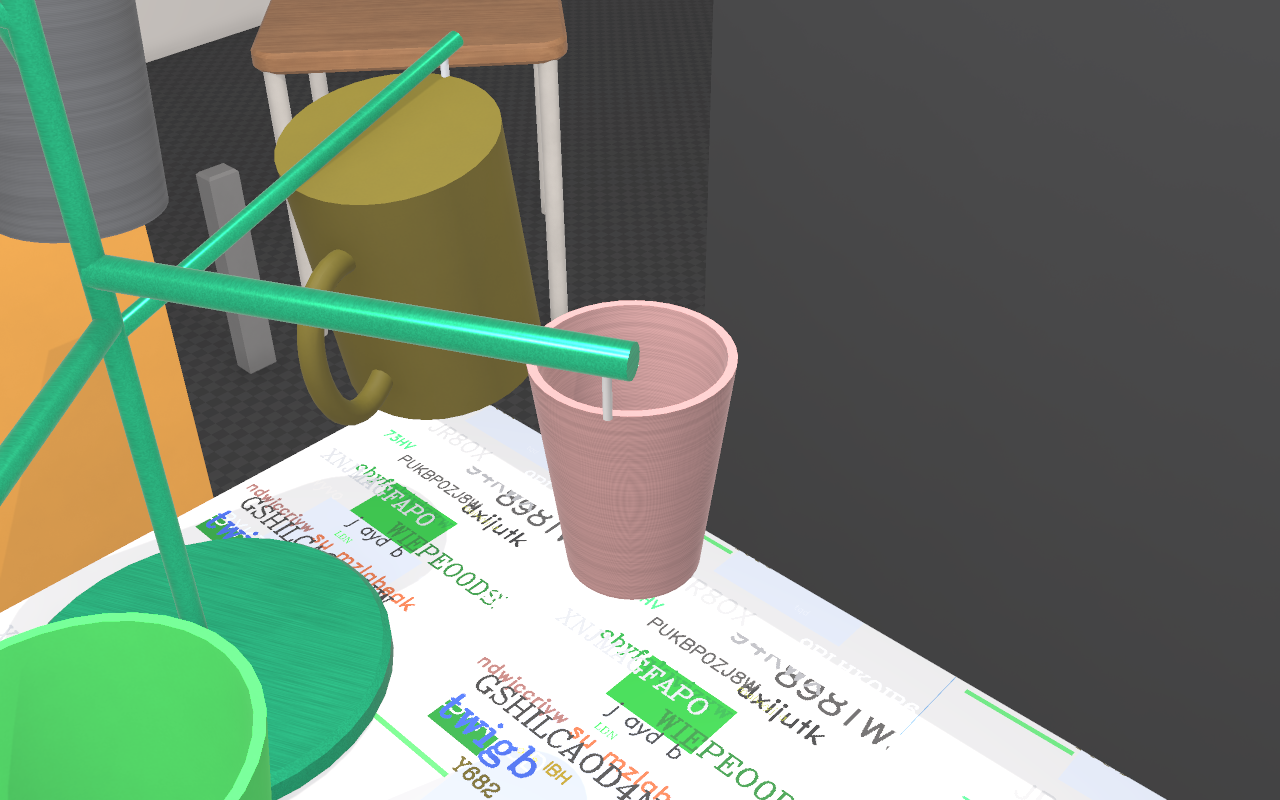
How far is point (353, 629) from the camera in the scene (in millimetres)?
525

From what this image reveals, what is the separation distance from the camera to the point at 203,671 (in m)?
0.328

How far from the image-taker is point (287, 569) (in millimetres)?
554

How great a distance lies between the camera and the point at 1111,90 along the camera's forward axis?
2.032 ft

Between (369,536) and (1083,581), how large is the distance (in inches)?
16.60

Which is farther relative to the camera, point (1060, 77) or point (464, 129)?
point (1060, 77)

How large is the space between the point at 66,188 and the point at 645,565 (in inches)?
8.38

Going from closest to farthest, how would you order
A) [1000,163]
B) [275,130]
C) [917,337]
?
1. [1000,163]
2. [917,337]
3. [275,130]

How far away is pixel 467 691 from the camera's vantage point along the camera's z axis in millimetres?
516

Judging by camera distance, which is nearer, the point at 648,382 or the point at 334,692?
the point at 648,382

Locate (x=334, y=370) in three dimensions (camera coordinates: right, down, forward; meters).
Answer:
(-0.462, -0.045, 1.962)

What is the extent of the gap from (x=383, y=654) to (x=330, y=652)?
2.1 centimetres

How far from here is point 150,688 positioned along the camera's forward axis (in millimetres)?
337

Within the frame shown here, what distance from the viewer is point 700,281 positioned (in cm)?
217.5

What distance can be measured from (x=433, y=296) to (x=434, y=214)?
0.120ft

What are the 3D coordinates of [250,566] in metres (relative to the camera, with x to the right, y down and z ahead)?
(-0.167, 0.071, 0.556)

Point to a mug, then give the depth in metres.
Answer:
[411, 243], 0.469 metres

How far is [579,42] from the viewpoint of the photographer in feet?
10.204
